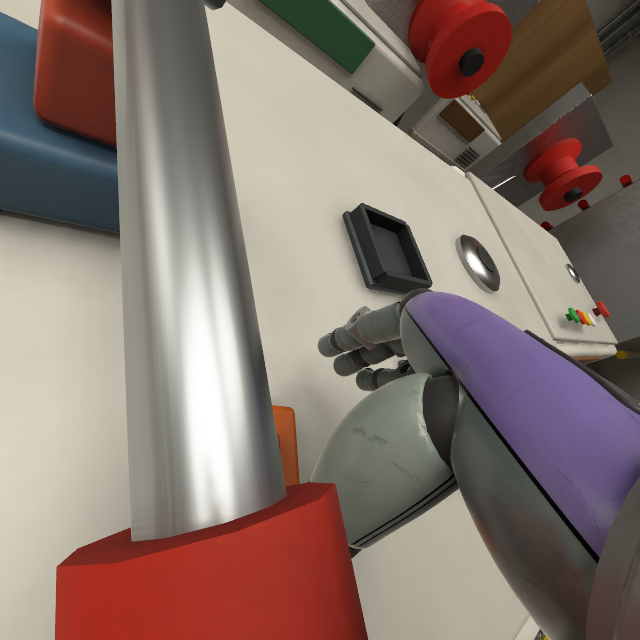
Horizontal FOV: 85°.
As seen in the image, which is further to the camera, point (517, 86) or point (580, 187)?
point (517, 86)

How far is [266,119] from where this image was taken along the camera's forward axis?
387 mm

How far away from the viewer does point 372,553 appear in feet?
0.759

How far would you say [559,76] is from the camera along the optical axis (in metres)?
3.498

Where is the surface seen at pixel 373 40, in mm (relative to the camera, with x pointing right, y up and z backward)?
(267, 1395, -1736)

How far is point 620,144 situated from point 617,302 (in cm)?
288.5

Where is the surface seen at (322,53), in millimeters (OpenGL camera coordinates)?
(12, 1321, -1724)

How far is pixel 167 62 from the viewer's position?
8.0 centimetres

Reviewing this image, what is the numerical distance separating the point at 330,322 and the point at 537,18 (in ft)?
13.273

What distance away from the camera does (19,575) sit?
0.129 m

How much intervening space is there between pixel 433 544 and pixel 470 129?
3803mm

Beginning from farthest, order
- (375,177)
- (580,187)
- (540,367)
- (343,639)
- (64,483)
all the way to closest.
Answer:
(580,187), (375,177), (64,483), (540,367), (343,639)

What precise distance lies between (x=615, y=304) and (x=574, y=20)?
2.510 metres

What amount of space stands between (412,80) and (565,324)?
1.605m

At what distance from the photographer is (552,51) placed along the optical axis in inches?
126.83

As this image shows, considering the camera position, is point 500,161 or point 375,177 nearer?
point 375,177

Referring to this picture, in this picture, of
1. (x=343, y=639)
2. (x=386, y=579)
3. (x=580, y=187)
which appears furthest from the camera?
(x=580, y=187)

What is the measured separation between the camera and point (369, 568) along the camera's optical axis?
225mm

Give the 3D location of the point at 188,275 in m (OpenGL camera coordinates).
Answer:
(-0.024, 0.008, -0.062)

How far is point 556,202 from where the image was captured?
2940 millimetres

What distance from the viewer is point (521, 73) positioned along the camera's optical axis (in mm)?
3355

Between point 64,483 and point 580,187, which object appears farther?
point 580,187
